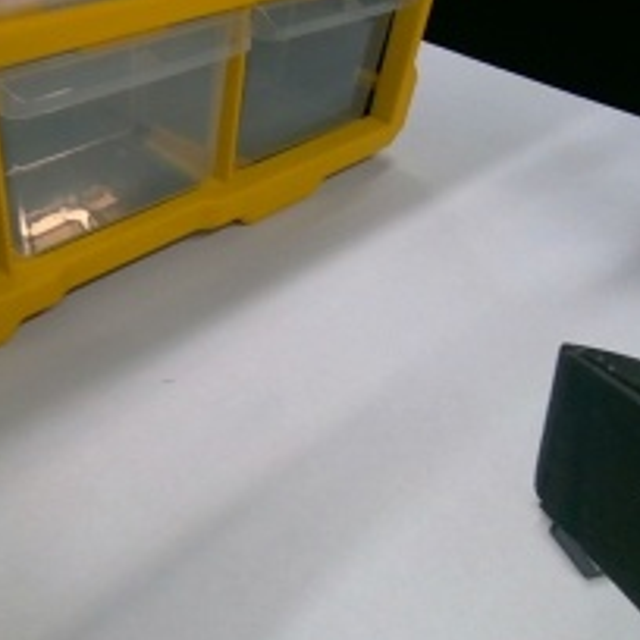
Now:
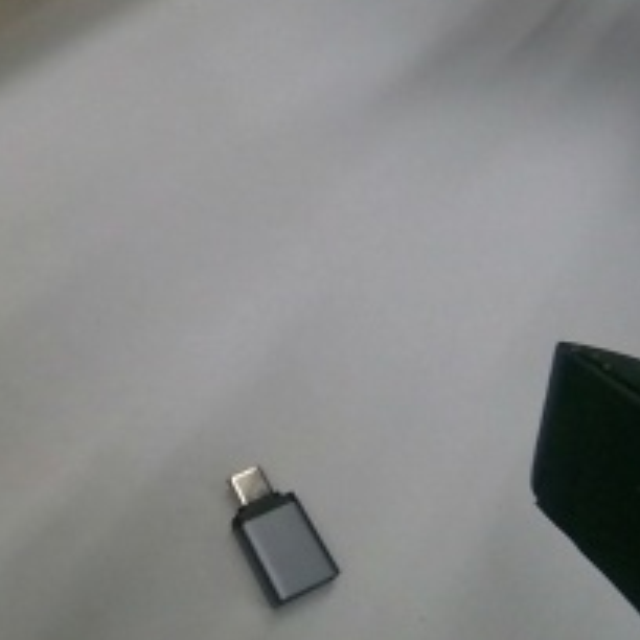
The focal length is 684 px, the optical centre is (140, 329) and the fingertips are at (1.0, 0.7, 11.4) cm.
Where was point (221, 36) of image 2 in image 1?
[478, 232]
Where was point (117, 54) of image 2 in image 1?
[409, 239]
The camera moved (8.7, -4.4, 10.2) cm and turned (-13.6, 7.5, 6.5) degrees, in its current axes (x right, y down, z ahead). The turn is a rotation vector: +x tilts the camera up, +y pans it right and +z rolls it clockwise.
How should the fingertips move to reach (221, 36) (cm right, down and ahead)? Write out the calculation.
In image 1: (478, 232)
Lens distortion: small
Without the rotation = (478, 232) rotated by (13.6, -7.5, -6.5) degrees = (369, 33)
Shift in x = 369 - 221 = 148 px
Pixels from centre = 369 - 140 = 229 px
Depth = (focal length * move right - pixels from centre * move ahead) / shift = (684 * 8.7 - 229 * 10.2) / 148 = (5950.8 - 2335.8) / 148 = 3615 / 148 = 24.4 cm
Right of the camera = (x - centre x) * depth / focal length = (221 - 140) * 24.4 / 684 = 2.9 cm
Down from the camera = (y - centre y) * depth / focal length = (36 - 329) * 24.4 / 684 = -10.5 cm
From the fingertips = (right, down, depth) - fingertips = (2.9, -10.5, 24.4) - (1.0, 0.7, 11.4) = (1.9, -11.2, 13.0) cm
Is that point where the fingertips would close? no
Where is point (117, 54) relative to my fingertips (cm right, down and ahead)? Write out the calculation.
In image 1: (409, 239)
Lens distortion: small
Without the rotation = (409, 239) rotated by (13.6, -7.5, -6.5) degrees = (303, 46)
Shift in x = 303 - 117 = 186 px
Pixels from centre = 303 - 140 = 163 px
Depth = (focal length * move right - pixels from centre * move ahead) / shift = (684 * 8.7 - 163 * 10.2) / 186 = (5950.8 - 1662.6) / 186 = 4288.2 / 186 = 23.1 cm
Right of the camera = (x - centre x) * depth / focal length = (117 - 140) * 23.1 / 684 = -0.8 cm
Down from the camera = (y - centre y) * depth / focal length = (54 - 329) * 23.1 / 684 = -9.3 cm
From the fingertips = (right, down, depth) - fingertips = (-0.8, -9.3, 23.1) - (1.0, 0.7, 11.4) = (-1.8, -10.0, 11.7) cm
Is that point where the fingertips would close? no
